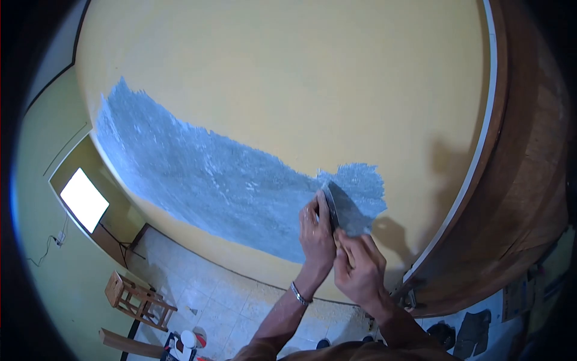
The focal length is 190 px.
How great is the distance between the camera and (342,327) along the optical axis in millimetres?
1136

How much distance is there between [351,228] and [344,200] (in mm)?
104

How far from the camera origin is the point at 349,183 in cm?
37.5

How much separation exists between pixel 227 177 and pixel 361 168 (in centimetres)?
36.4

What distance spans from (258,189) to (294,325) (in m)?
0.357

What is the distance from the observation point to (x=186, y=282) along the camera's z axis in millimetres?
1718

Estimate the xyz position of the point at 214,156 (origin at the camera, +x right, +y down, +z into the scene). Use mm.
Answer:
(-226, -69, 457)

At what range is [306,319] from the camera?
1.204m

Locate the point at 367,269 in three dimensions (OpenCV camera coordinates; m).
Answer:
(0.098, 0.125, 0.230)

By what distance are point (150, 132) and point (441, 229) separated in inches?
34.89

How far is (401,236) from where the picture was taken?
439 millimetres

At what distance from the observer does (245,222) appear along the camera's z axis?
2.216ft

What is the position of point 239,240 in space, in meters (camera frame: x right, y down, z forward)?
(-0.291, 0.289, 0.841)

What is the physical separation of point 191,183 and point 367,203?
605 mm

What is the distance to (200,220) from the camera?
85.0 centimetres

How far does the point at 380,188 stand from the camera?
14.09 inches

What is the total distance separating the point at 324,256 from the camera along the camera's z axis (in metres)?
0.319

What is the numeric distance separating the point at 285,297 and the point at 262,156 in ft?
1.010
